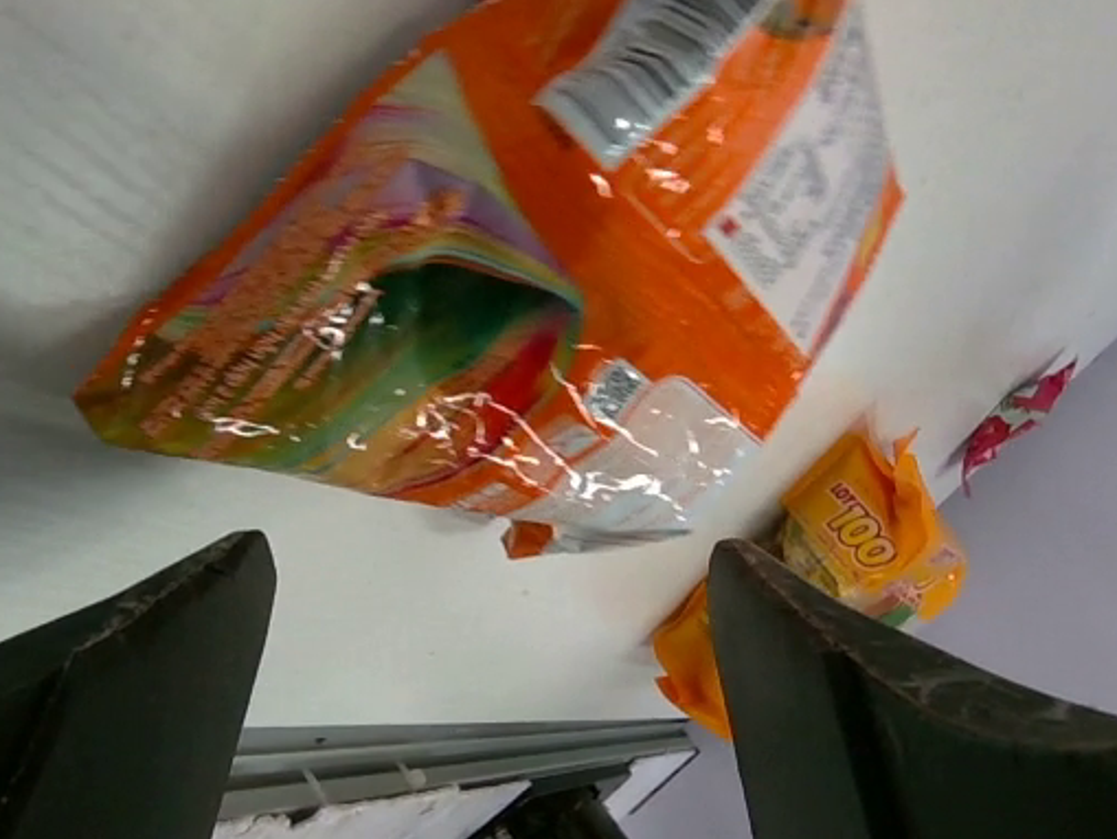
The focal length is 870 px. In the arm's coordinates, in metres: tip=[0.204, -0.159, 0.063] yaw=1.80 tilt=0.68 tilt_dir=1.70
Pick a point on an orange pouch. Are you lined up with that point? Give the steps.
Orange pouch: pixel (543, 286)
Going straight down, the gripper lands at: (464, 522)
Offset right in the image ≈ 0.017 m
Offset up in the image ≈ 0.046 m
Image right, in the arm's axes = (cos(yaw), sin(yaw)) = (cos(1.80), sin(1.80)) = (-0.227, 0.974)
Image up, in the arm's axes = (-sin(yaw), cos(yaw)) = (-0.974, -0.227)
Move = offset right * image right + offset up * image up = 0.017 * (-0.227, 0.974) + 0.046 * (-0.974, -0.227) = (-0.049, 0.006) m
Goal = tip + move = (0.204, -0.159) + (-0.049, 0.006) = (0.155, -0.153) m
Length of the move = sqrt((-0.049)^2 + 0.006^2) = 0.049 m
Lined up (within 0.02 m)? 0.049 >= 0.02, so no
